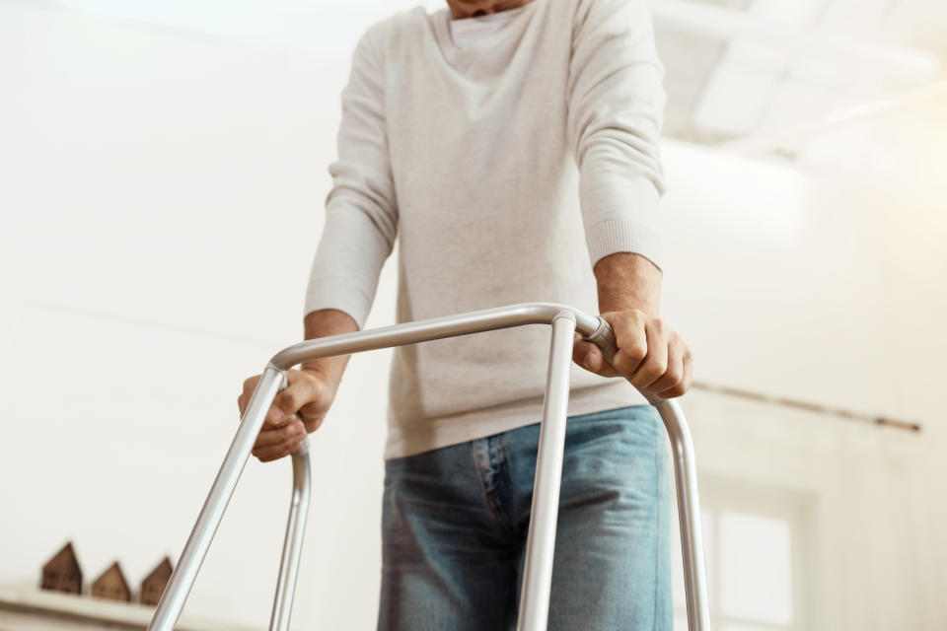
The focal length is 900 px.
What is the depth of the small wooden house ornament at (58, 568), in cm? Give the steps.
Edges: (67, 541), (68, 594)
Real span ≈ 13.0 cm
Apparent span = √((68 - 67)² + (594 - 541)²) = 53 px
Distance from the camera = focal length × real span / apparent span = 900 × 13.0 / 53 = 220.8 cm
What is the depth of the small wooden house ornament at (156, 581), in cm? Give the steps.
Edges: (166, 556), (144, 604)
Real span ≈ 13.1 cm
Apparent span = √((166 - 144)² + (604 - 556)²) = 53 px
Distance from the camera = focal length × real span / apparent span = 900 × 13.1 / 53 = 222.5 cm
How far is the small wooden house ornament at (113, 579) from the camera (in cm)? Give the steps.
Edges: (89, 590), (131, 590)
Real span ≈ 10.2 cm
Apparent span = 131 - 89 = 42 px
Distance from the camera = focal length × real span / apparent span = 900 × 10.2 / 42 = 218.6 cm
